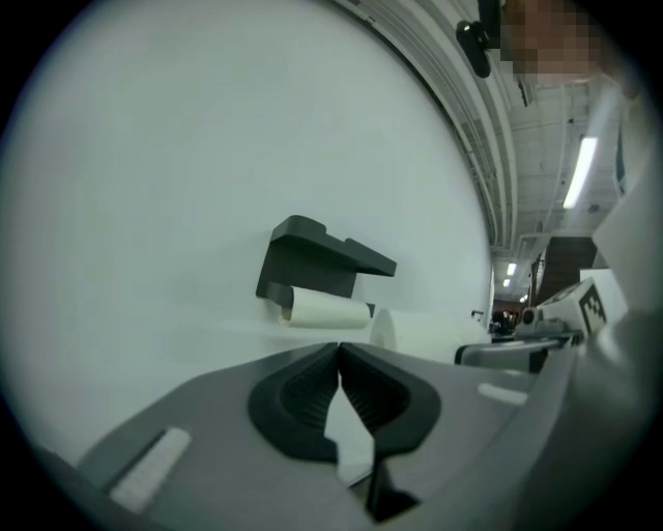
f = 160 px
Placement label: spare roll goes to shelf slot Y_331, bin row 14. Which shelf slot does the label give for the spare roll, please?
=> Shelf slot Y_331.
In three-dimensional space, how far apart are the surface at (261, 149) and the holder near (316, 259)? Use a full sentence.
=> The surface at (261, 149) and the holder near (316, 259) are 0.197 metres apart.
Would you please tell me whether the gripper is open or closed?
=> The gripper's jaws appear closed, with their tips together.
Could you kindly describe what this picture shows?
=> A fisheye view over a grey gripper with black jaws shows a dark wall-mounted holder with a pale roll on it, another white roll nearby, and an indoor space with ceiling lights to the right.
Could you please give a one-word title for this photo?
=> Robotics
